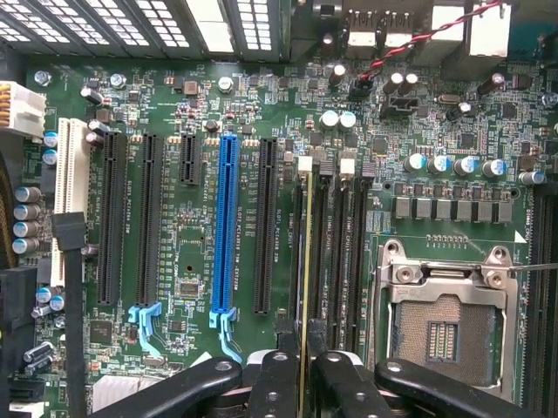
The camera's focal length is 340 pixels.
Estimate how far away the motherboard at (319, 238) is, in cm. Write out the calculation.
Physical span ≈ 27.0 cm
Endpoints: (21, 237), (529, 239)
Span in pixels = √((529 − 21)² + (239 − 237)²) = 508 px
Distance = focal length × physical span / span in pixels = 340 × 27.0 / 508 = 18.1 cm
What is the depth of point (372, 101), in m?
0.181
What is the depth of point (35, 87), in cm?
18.6
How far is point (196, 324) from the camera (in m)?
0.184
